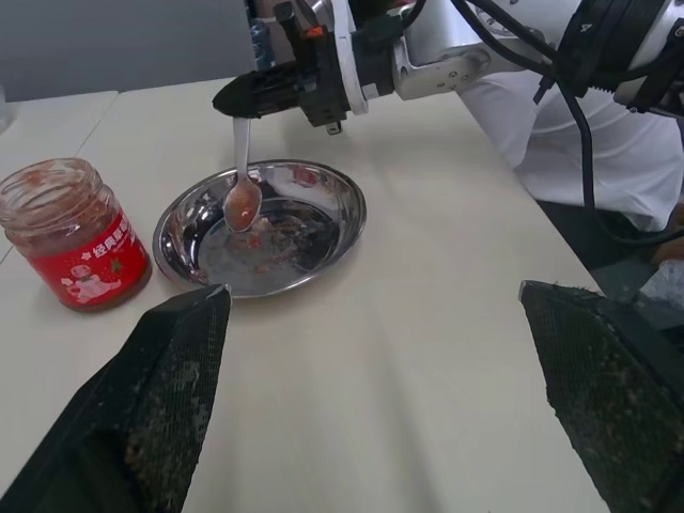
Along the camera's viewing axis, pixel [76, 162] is 0.241 meters out.
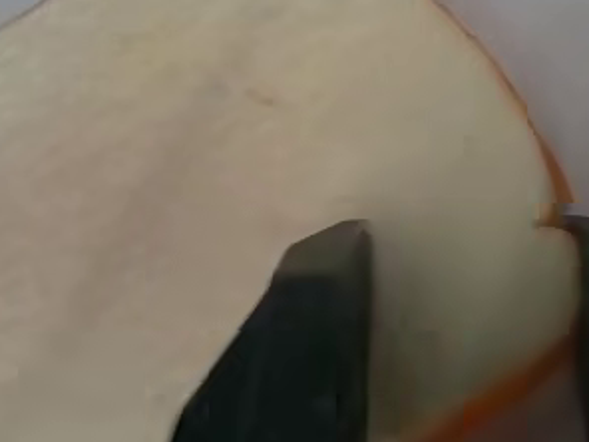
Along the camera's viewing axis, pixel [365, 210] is 0.106 meters out.
